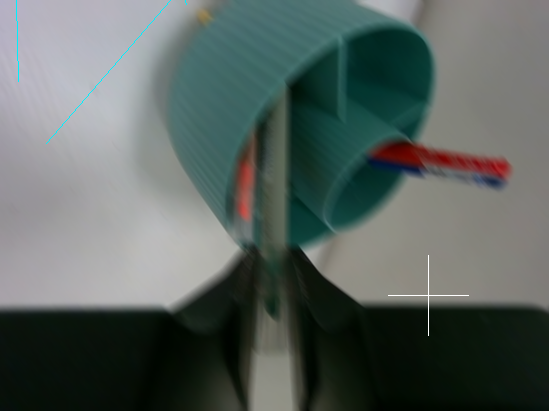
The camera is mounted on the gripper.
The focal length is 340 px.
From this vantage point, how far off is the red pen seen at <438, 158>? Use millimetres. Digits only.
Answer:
158
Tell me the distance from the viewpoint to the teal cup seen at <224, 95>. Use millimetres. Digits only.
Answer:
147
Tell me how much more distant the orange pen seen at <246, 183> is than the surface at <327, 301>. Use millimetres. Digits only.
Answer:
78
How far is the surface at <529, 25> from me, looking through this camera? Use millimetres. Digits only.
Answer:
238
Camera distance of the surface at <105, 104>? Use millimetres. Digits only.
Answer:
189
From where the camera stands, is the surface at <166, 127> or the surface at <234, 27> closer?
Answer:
surface at <234, 27>
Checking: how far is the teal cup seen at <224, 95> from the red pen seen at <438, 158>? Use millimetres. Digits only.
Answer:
103
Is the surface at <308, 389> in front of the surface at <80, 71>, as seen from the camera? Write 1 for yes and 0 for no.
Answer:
1
